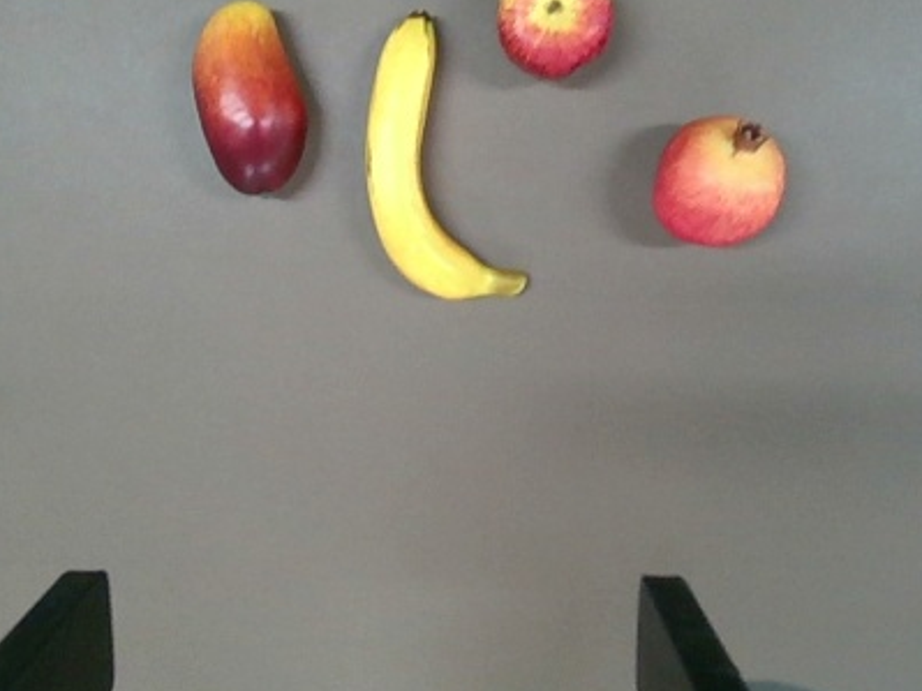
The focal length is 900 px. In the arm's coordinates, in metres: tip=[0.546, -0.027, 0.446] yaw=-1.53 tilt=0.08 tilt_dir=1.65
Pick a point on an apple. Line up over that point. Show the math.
Apple: pixel (724, 172)
Where the gripper would land: (471, 314)
Gap right in the image ≈ 0.151 m
Gap up in the image ≈ 0.090 m
Image right, in the arm's axes = (cos(yaw), sin(yaw)) = (cos(-1.53), sin(-1.53)) = (0.041, -0.999)
Image up, in the arm's axes = (-sin(yaw), cos(yaw)) = (0.999, 0.041)
Move = gap right * image right + gap up * image up = 0.151 * (0.041, -0.999) + 0.090 * (0.999, 0.041) = (0.096, -0.147) m
New position = tip + move = (0.546, -0.027) + (0.096, -0.147) = (0.642, -0.174) m
Length of the move = sqrt(0.096^2 + (-0.147)^2) = 0.176 m
Lined up to begin with (within 0.02 m)? 0.176 >= 0.02, so no
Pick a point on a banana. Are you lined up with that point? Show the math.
Banana: pixel (419, 246)
Where the gripper would land: (471, 314)
Gap right in the image ≈ -0.030 m
Gap up in the image ≈ 0.049 m
Image right, in the arm's axes = (cos(yaw), sin(yaw)) = (cos(-1.53), sin(-1.53)) = (0.041, -0.999)
Image up, in the arm's axes = (-sin(yaw), cos(yaw)) = (0.999, 0.041)
Move = gap right * image right + gap up * image up = -0.030 * (0.041, -0.999) + 0.049 * (0.999, 0.041) = (0.048, 0.032) m
New position = tip + move = (0.546, -0.027) + (0.048, 0.032) = (0.594, 0.005) m
Length of the move = sqrt(0.048^2 + 0.032^2) = 0.058 m
Lined up (within 0.02 m)? 0.058 >= 0.02, so no
